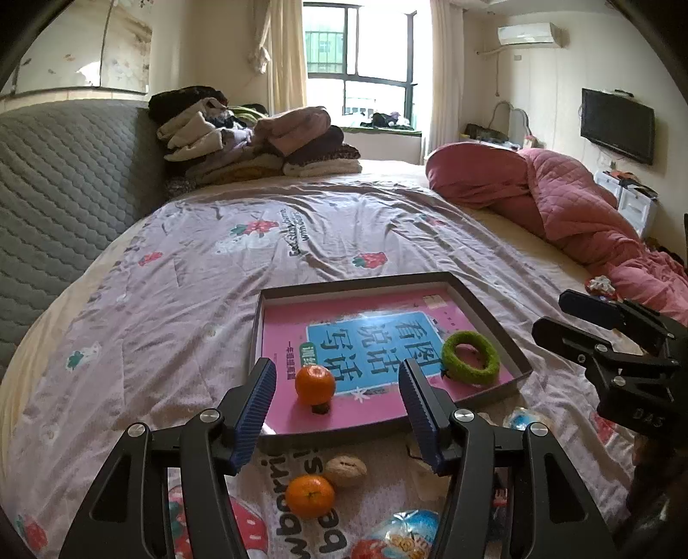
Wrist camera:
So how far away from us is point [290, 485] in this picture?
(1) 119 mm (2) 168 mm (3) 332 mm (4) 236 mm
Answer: 2
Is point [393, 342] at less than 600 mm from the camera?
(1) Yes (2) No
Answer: 1
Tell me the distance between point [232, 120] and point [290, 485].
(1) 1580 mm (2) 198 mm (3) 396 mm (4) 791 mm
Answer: 1
